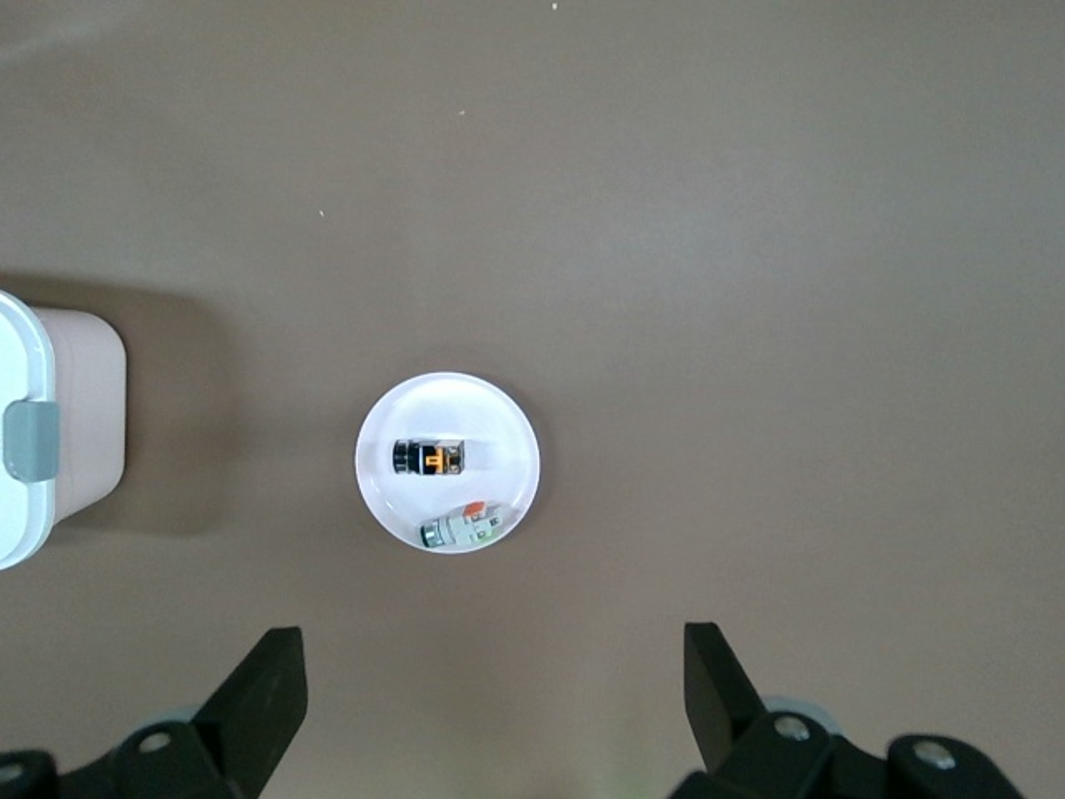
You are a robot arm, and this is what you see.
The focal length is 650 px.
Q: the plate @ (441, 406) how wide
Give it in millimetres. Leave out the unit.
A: 185
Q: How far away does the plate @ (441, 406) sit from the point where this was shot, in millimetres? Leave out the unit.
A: 646
